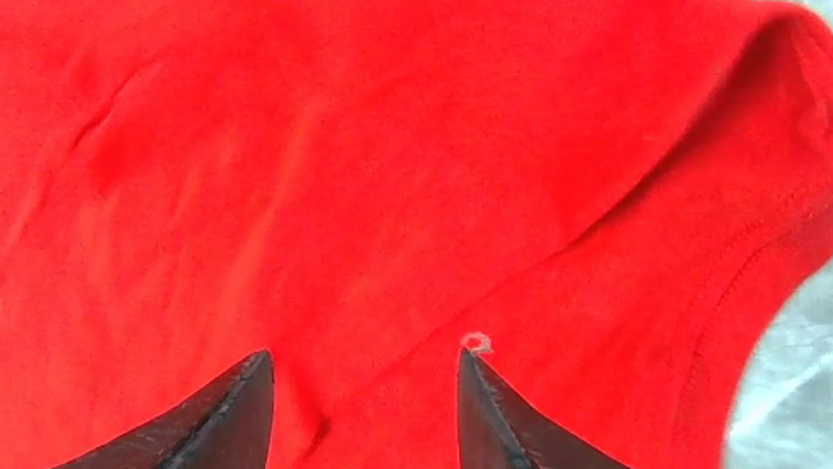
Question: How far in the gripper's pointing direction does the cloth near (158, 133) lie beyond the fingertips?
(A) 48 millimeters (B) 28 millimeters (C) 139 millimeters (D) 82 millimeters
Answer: (C) 139 millimeters

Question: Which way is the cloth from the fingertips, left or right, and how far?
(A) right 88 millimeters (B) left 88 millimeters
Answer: (B) left 88 millimeters

